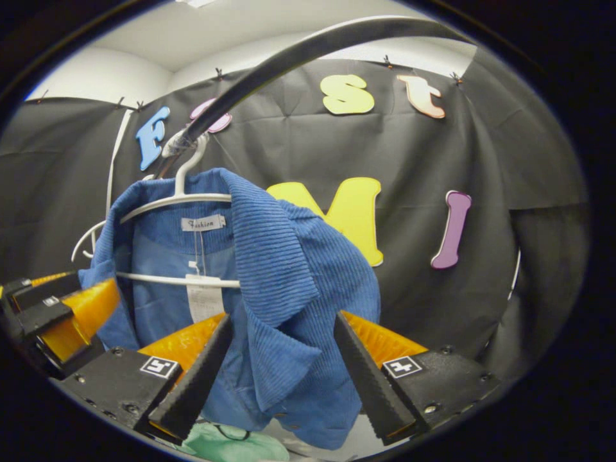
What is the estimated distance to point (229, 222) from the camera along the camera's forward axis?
0.647 feet

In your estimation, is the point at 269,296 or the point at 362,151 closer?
the point at 269,296

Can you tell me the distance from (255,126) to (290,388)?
31.44 inches

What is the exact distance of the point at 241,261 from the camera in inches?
5.95

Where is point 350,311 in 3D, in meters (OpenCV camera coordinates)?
(0.038, 0.078, 0.164)

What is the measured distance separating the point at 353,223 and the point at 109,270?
57.7 centimetres

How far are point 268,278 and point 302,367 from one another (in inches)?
3.55

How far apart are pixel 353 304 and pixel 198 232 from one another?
0.574ft

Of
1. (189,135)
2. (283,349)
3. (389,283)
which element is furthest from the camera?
(389,283)

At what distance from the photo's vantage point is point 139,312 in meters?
0.18

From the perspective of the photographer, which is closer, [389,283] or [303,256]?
[303,256]

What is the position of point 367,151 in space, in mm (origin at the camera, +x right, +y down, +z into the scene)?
(201, -293, 614)

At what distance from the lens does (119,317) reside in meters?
0.14

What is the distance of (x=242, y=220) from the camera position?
0.15 metres

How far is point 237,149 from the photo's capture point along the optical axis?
25.09 inches

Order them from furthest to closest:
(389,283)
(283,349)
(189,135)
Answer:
(389,283), (189,135), (283,349)

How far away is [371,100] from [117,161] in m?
1.23

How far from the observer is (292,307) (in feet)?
0.47

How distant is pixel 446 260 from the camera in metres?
0.58

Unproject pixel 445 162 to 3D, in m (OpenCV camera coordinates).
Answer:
(0.502, -0.275, 0.579)

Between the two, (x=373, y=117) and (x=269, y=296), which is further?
(x=373, y=117)

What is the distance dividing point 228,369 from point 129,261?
0.20 m

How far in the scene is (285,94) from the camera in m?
0.64
